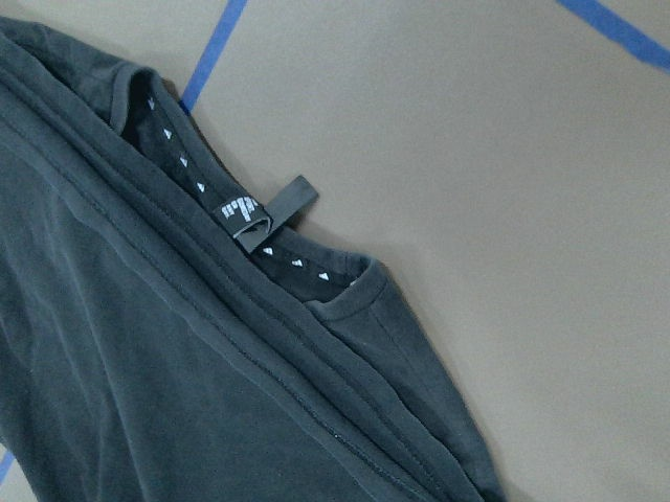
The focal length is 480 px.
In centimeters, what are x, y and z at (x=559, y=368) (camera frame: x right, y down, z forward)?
(12.9, 6.9, 27.8)

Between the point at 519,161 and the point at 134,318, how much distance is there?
28.3cm

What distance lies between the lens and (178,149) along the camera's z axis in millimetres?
306

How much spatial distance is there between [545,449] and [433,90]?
0.223 meters

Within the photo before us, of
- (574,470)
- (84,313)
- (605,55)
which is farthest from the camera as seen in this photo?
(84,313)

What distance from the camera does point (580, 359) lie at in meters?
0.273

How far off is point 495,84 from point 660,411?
7.96 inches

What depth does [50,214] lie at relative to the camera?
13.95 inches

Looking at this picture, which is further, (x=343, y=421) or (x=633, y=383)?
(x=343, y=421)

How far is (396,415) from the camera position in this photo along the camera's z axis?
0.312 m

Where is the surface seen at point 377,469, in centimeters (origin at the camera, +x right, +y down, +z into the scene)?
(2.8, 14.7, 32.1)

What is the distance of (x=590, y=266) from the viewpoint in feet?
0.850

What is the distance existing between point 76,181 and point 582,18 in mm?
320

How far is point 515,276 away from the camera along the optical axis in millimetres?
272

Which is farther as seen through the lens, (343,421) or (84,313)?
(84,313)

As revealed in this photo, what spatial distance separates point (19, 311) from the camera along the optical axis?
0.392 m

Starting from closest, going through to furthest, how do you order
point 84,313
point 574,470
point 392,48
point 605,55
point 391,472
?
point 605,55 < point 392,48 < point 574,470 < point 391,472 < point 84,313

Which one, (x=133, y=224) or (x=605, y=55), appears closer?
(x=605, y=55)

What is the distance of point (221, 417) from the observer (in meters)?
0.357

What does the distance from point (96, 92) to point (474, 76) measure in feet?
0.748

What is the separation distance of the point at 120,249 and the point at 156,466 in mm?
178

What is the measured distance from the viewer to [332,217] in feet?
0.965

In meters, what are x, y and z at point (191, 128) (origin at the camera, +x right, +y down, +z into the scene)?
(-0.089, -0.075, 0.299)
